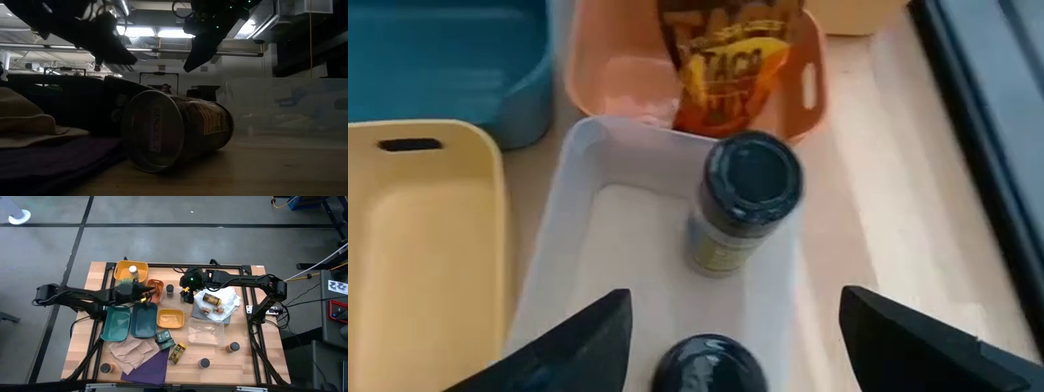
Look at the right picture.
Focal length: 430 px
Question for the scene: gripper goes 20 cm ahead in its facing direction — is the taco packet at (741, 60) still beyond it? Nope
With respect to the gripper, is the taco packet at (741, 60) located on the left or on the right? Hmm, right.
